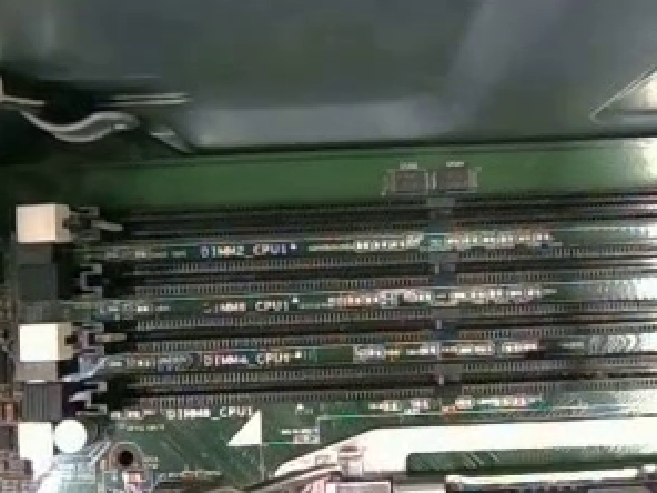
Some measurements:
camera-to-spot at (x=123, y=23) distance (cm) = 11.1
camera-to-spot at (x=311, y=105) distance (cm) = 15.7
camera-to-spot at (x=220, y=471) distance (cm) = 16.5
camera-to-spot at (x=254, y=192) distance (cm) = 16.8
